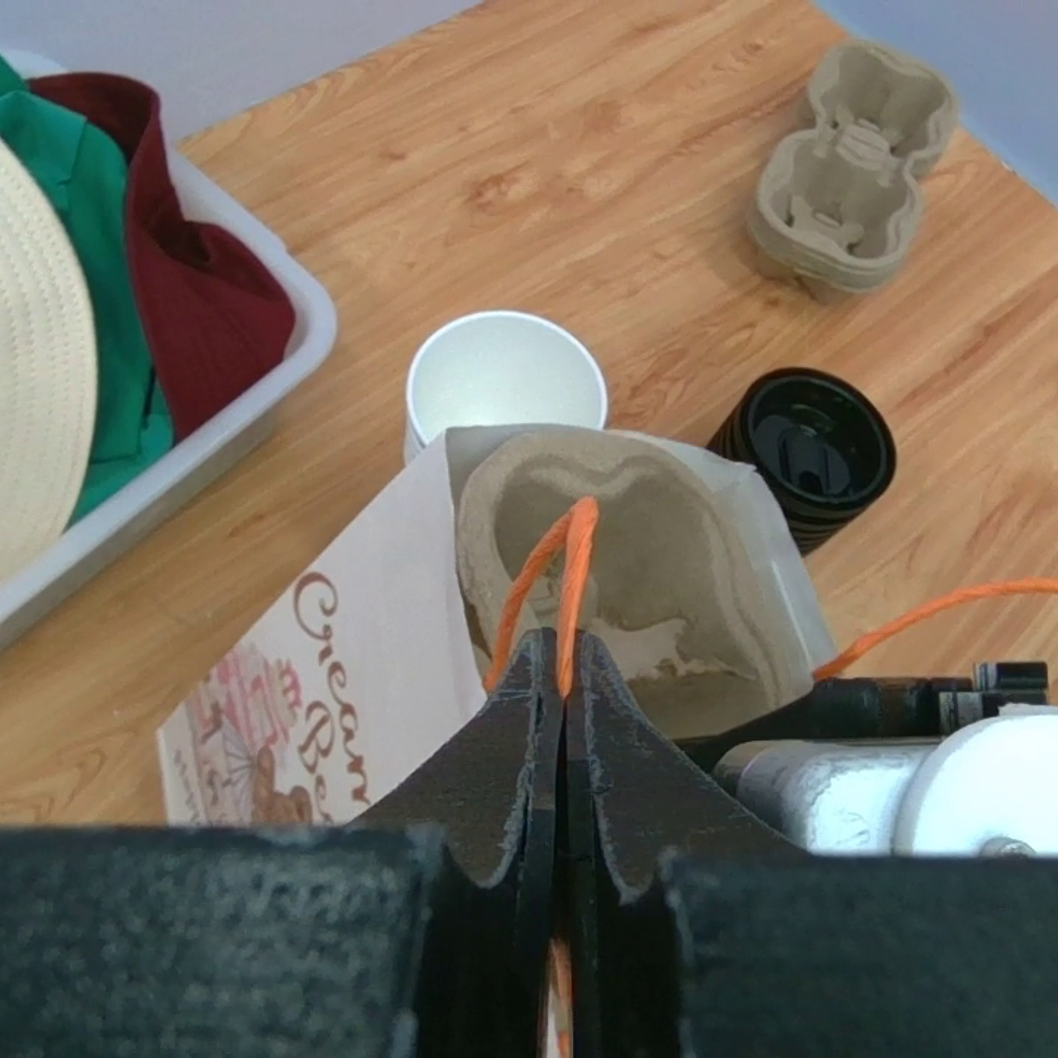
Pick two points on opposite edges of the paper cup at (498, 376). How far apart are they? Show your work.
Physical span ~ 8.6 cm
Opposite edges: (406, 393), (595, 360)
Span in pixels = sqrt((595 - 406)**2 + (393 - 360)**2) = 192 px
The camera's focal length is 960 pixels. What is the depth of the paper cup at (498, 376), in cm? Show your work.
Distance from the camera = focal length * physical span / span in pixels = 960 * 8.6 / 192 = 43.0 cm
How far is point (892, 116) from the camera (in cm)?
69.3
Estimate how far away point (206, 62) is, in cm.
60.3
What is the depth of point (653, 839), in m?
0.073
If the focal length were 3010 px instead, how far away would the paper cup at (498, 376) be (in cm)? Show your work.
Distance from the camera = focal length * physical span / span in pixels = 3010 * 8.6 / 192 = 134.8 cm
